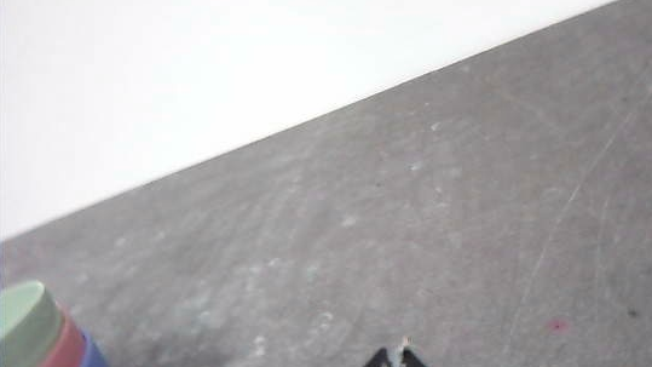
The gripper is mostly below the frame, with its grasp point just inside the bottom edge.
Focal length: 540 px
TCP to the green bowl seen at [24, 321] along tool axis (metres):
0.136
sideways offset of the green bowl seen at [24, 321] from fingertips (metres; count right as positive):
-0.190
